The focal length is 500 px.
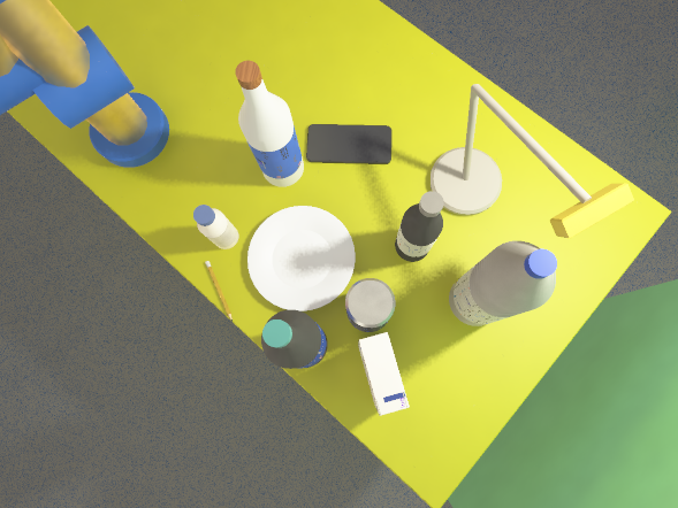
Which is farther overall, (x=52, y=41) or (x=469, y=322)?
(x=469, y=322)

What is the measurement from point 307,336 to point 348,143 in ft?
1.360

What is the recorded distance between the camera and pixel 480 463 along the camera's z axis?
121.3cm

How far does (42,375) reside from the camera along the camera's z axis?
145.4 centimetres

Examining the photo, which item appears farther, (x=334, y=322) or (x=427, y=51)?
(x=427, y=51)

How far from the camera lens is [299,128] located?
0.913 meters

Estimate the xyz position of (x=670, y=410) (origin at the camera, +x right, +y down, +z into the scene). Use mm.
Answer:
(478, 226, 715)

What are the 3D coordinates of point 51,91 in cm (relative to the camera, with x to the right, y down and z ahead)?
(-40.2, -22.8, 69.1)

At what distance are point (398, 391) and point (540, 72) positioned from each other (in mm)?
1370

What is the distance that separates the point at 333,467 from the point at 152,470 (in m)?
0.504

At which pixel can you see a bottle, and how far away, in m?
(420, 228), 0.688 m

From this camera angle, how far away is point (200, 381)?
143.4cm

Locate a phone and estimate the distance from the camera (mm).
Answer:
(349, 144), 894 mm

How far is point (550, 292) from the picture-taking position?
592 mm

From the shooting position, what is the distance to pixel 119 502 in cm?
137.0

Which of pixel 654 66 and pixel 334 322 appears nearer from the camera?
pixel 334 322

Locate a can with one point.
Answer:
[370,305]

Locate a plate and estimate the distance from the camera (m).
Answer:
(301, 258), 0.855 m

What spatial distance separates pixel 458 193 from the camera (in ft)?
2.808

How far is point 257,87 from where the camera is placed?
2.033ft

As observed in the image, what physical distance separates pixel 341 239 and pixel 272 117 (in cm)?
25.4
